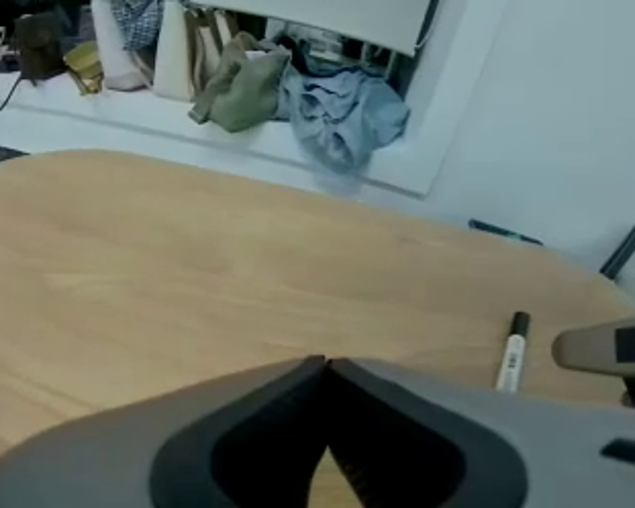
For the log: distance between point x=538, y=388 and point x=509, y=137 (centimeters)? 72.5
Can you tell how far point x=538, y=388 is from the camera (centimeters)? 23.3
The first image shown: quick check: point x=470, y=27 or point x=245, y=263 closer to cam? point x=245, y=263
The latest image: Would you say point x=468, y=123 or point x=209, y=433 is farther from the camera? point x=468, y=123
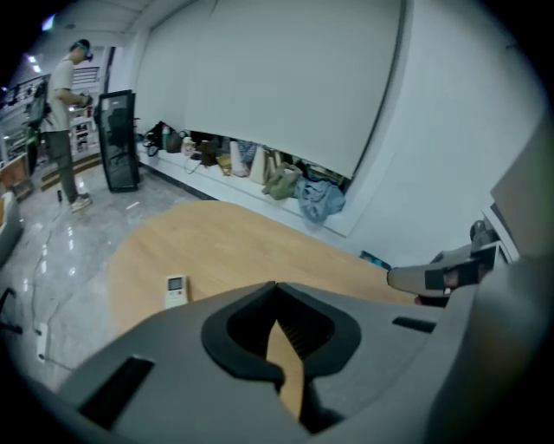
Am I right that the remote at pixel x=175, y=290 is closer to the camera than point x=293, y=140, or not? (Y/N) Y
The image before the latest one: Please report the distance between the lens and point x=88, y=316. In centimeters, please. 19.4
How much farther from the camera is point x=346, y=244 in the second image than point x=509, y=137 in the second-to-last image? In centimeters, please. 17.5
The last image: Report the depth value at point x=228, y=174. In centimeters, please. 94.3
